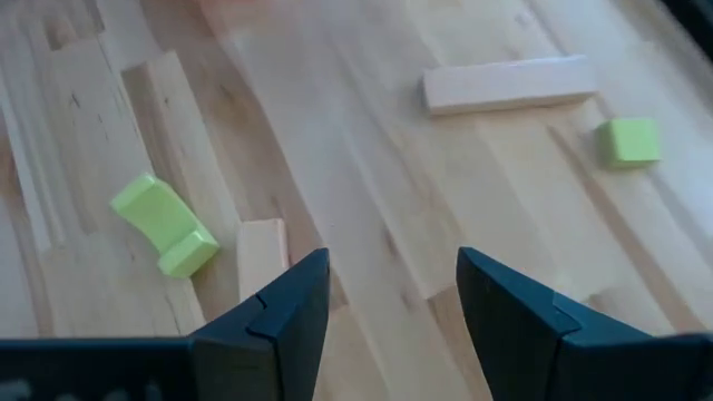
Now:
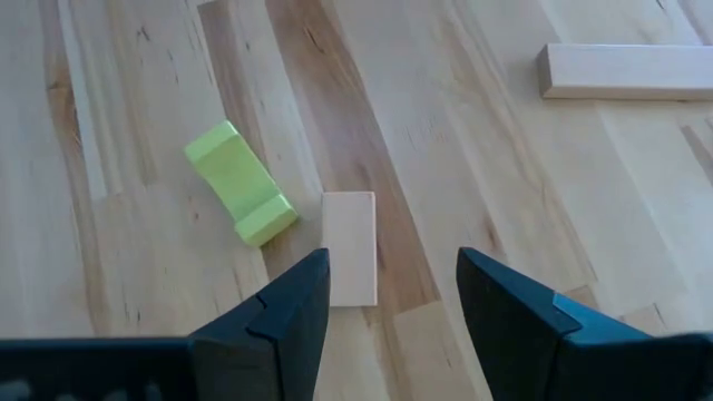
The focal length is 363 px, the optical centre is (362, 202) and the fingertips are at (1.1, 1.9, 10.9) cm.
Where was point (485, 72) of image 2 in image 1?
[375, 100]
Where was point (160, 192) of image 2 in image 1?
[100, 238]
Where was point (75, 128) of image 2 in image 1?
[18, 191]
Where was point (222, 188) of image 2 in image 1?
[149, 230]
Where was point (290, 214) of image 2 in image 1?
[207, 246]
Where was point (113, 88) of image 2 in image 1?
[50, 152]
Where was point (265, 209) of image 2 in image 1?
[183, 245]
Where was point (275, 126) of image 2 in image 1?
[195, 169]
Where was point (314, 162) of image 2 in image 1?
[231, 197]
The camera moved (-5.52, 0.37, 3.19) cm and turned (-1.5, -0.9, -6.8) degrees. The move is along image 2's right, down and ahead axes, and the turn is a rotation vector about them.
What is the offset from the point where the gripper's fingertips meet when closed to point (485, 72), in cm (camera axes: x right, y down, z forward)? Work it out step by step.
In image 1: (375, 100)
Lens distortion: small
Corrected for the turn = (375, 100) rotated by (1.5, 0.9, 6.8) degrees = (393, 92)
Disparity in x = 393 − 485 = -92 px
Pixels from centre = 393 − 362 = 31 px
Depth = (focal length × move right − pixels from centre × move ahead) / disparity = (363 × (-5.52) − 31 × 3.19) / (-92) = (-2003.76 − 98.89) / (-92) = -2102.65 / (-92) = 22.9 cm
Right of the camera = (x − centre x) × depth / focal length = (485 − 362) × 22.9 / 363 = 7.8 cm
Down from the camera = (y − centre y) × depth / focal length = (72 − 202) × 22.9 / 363 = -8.2 cm
From the fingertips = (right, down, depth) − fingertips = (7.8, -8.2, 22.9) − (1.1, 1.9, 10.9) = (6.7, -10.1, 12.0) cm
If I closed now, would that point be between the fingertips? no
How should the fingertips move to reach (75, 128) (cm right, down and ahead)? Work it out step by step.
In image 1: (18, 191)
Lens distortion: small
Corrected for the turn = (18, 191) rotated by (1.5, 0.9, 6.8) degrees = (32, 142)
Disparity in x = 32 − 75 = -43 px
Pixels from centre = 32 − 362 = -330 px
Depth = (focal length × move right − pixels from centre × move ahead) / disparity = (363 × (-5.52) − (-330) × 3.19) / (-43) = (-2003.76 − (-1052.7)) / (-43) = -951.06 / (-43) = 22.1 cm
Right of the camera ≈ -17.8 cm
Down from the camera ≈ -4.5 cm
From the fingertips = (right, down, depth) − fingertips = (-17.8, -4.5, 22.1) − (1.1, 1.9, 10.9) = (-18.9, -6.4, 11.2) cm
If I closed now, would that point be between the fingertips? no
